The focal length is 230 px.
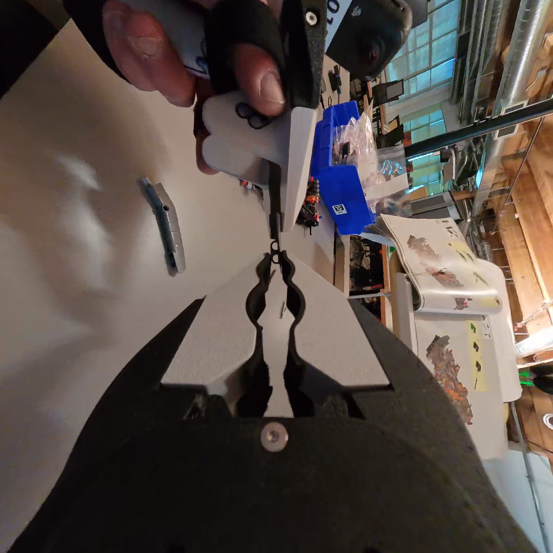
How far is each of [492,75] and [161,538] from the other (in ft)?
25.842

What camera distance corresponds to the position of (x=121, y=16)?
0.113 metres

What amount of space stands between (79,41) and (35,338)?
0.201 metres

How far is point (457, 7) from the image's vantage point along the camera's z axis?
193.79 inches

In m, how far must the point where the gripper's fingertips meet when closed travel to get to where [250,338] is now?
0.084

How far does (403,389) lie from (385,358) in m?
0.010

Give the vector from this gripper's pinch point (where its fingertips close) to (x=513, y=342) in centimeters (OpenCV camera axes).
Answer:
(52.3, 16.1, 35.9)

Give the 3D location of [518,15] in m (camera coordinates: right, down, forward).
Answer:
(3.442, -3.708, 3.295)

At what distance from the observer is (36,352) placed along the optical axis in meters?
0.130

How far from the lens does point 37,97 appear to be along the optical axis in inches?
5.53

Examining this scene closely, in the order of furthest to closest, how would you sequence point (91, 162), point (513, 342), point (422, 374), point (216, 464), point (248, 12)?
point (513, 342), point (91, 162), point (248, 12), point (422, 374), point (216, 464)

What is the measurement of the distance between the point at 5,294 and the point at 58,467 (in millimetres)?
103

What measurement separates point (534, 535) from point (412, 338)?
26.513 ft

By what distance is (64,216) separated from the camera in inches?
5.76

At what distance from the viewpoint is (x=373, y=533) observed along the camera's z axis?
0.038m

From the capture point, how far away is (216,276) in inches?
10.06

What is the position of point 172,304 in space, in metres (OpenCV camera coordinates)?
(-0.093, 0.025, 0.207)

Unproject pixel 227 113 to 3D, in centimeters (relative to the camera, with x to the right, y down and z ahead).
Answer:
(-2.6, -8.7, 12.4)

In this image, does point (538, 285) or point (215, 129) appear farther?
point (538, 285)

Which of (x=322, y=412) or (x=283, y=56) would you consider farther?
(x=283, y=56)

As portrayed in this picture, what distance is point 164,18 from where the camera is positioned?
119 millimetres

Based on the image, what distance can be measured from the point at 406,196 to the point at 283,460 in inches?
25.42

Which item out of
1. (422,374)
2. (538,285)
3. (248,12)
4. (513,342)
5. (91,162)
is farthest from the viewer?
(538,285)

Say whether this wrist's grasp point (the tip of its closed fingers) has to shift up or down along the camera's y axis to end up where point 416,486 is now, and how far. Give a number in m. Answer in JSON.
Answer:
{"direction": "down", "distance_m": 0.054}

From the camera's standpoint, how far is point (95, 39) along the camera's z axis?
0.125 metres

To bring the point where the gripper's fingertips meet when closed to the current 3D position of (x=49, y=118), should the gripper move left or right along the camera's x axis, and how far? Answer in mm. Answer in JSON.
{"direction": "left", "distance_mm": 142}

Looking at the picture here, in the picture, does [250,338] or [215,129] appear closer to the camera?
[250,338]
